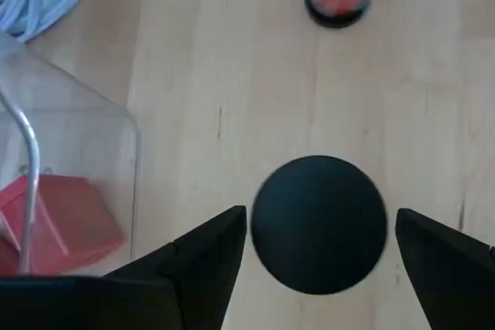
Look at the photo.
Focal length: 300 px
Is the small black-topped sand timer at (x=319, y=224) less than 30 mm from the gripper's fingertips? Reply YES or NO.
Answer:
YES
